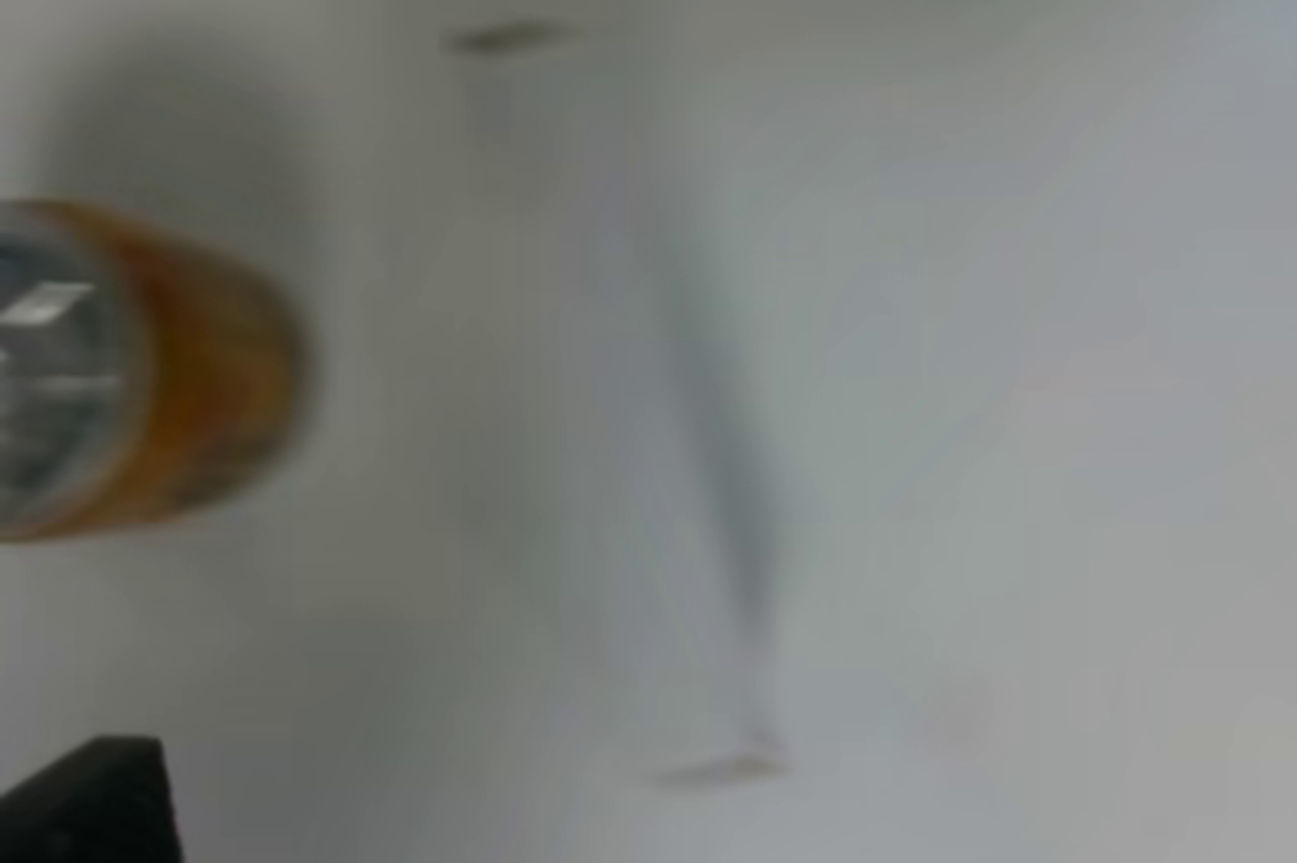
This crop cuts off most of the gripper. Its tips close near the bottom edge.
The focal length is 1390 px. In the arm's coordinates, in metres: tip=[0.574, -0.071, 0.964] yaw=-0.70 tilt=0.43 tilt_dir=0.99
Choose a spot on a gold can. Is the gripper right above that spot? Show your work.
Gold can: at (115, 375)
Spot straight below the gripper: (761, 638)
Offset right in the image ≈ -0.117 m
Offset up in the image ≈ 0.053 m
Image right, in the arm's axes = (cos(yaw), sin(yaw)) = (cos(-0.70), sin(-0.70)) = (0.765, -0.644)
Image up, in the arm's axes = (-sin(yaw), cos(yaw)) = (0.644, 0.765)
Move = offset right × image right + offset up × image up = -0.117 × (0.765, -0.644) + 0.053 × (0.644, 0.765) = (-0.055, 0.116) m
Target = tip + move = (0.574, -0.071) + (-0.055, 0.116) = (0.519, 0.045) m
Length of the move = √((-0.055)² + 0.116²) = 0.128 m
Lined up (within 0.02 m)? 0.128 ≥ 0.02, so no
